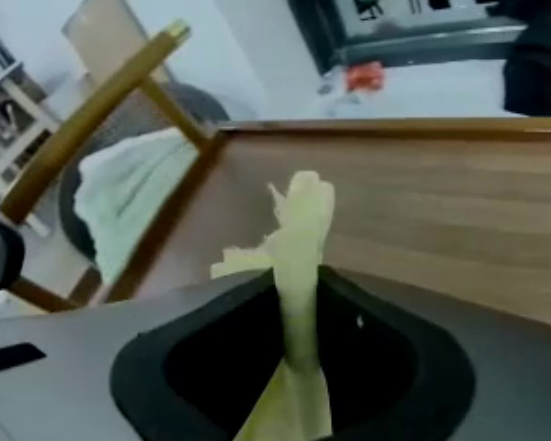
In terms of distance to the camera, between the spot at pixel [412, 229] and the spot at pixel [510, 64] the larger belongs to the spot at pixel [510, 64].
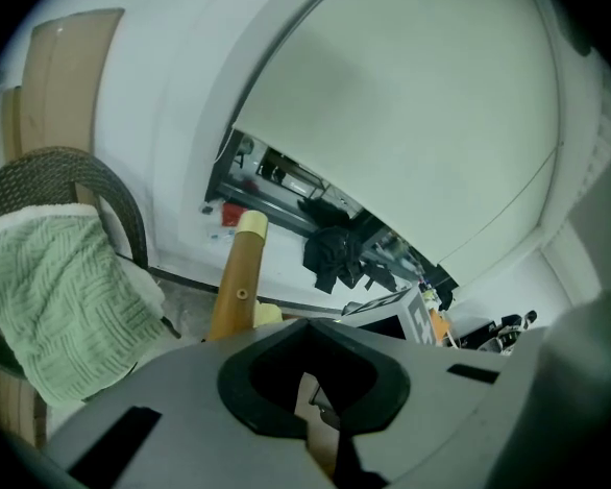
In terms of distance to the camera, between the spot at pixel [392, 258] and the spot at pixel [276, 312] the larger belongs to the spot at pixel [392, 258].
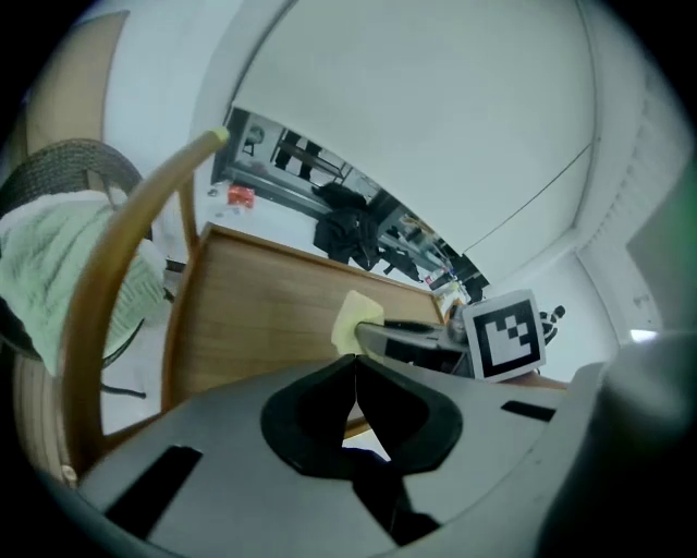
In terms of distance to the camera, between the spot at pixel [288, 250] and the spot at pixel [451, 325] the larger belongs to the spot at pixel [288, 250].
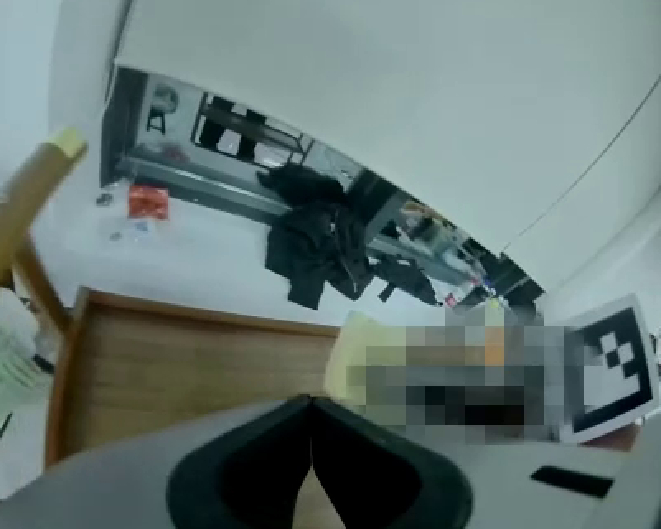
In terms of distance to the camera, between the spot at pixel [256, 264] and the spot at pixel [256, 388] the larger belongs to the spot at pixel [256, 264].
